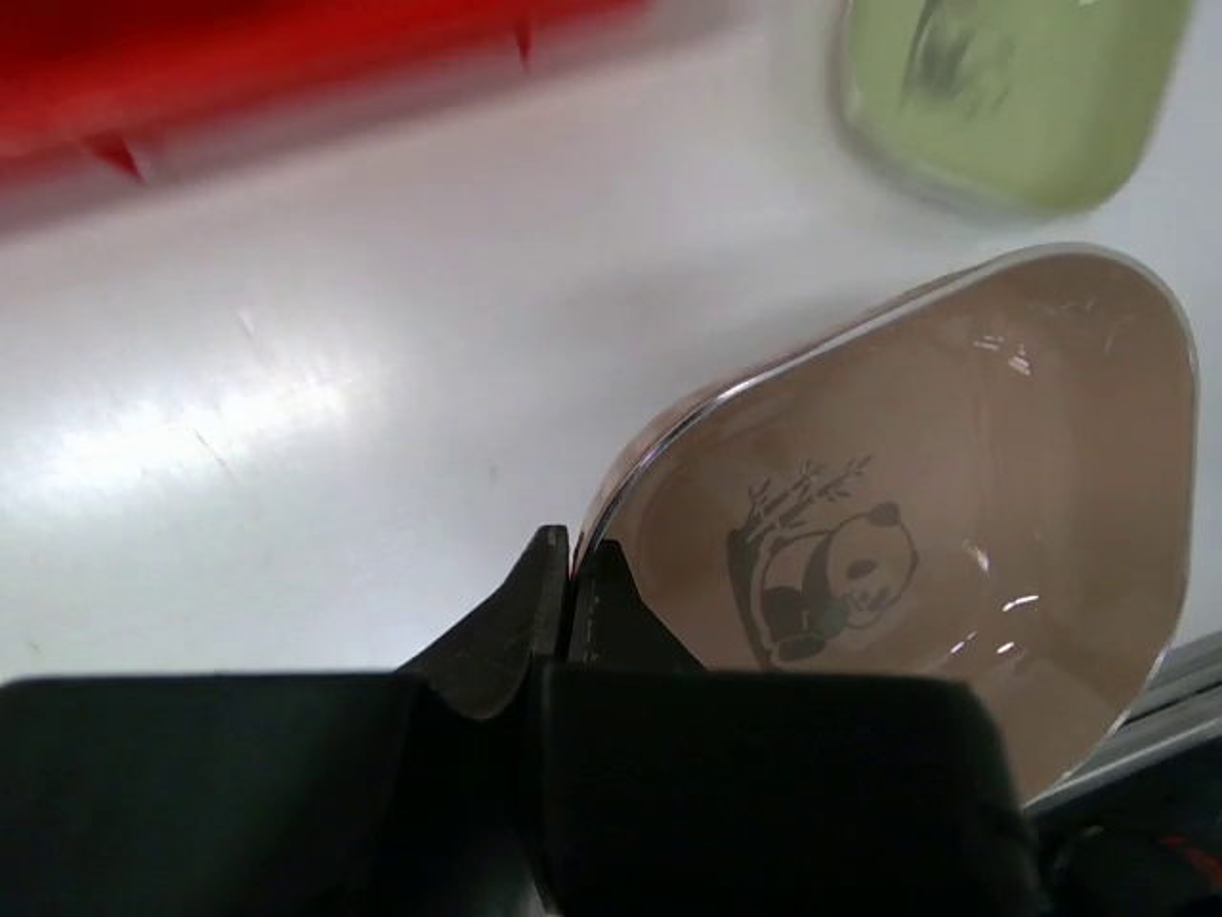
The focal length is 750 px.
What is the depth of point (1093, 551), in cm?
18.7
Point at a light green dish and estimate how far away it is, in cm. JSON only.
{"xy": [1020, 104], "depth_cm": 32.8}
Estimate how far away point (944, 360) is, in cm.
17.9
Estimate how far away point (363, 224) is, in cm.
28.4
